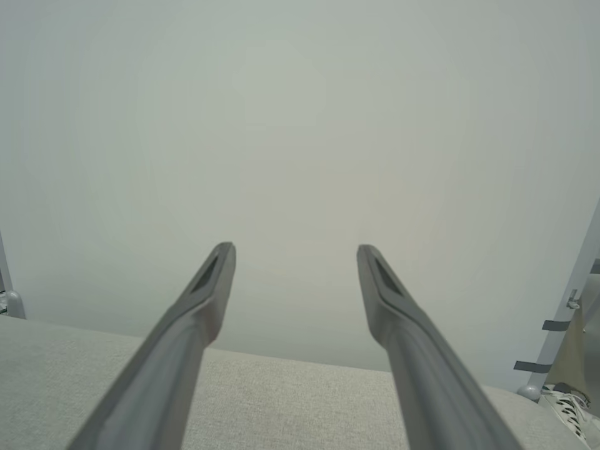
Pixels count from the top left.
the pale panel seen at <286, 125> depth value - 52.1 centimetres
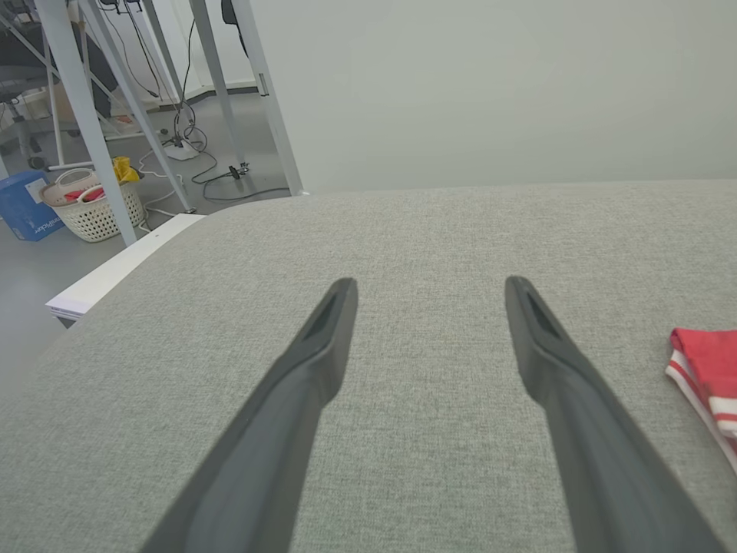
the surface at <102, 433> depth value - 23.6 centimetres
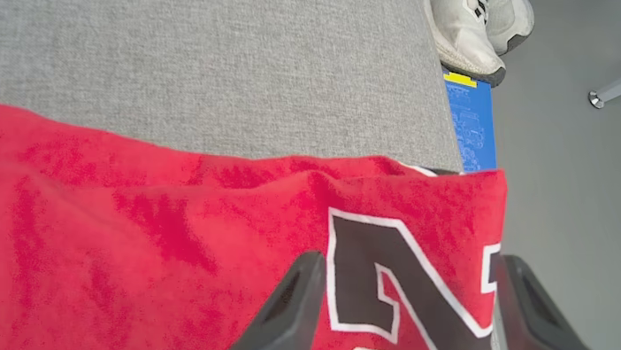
the garment seen at <94, 307> depth value - 15.2 centimetres
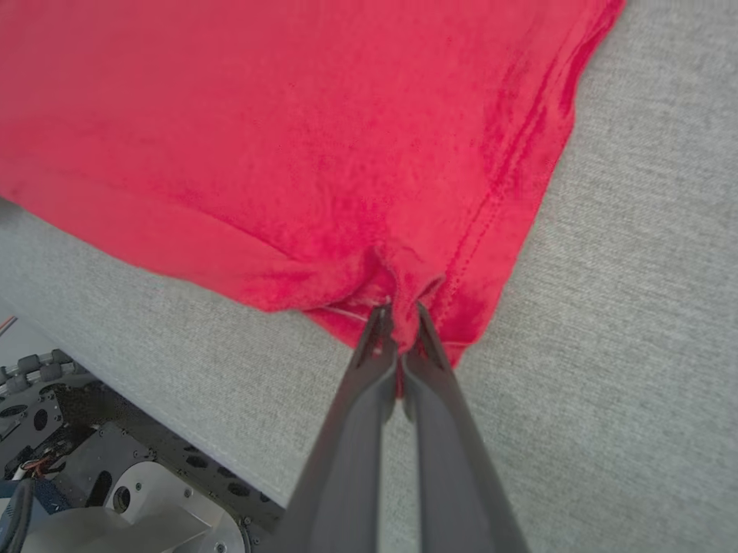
the surface at <613, 317> depth value - 11.8 centimetres
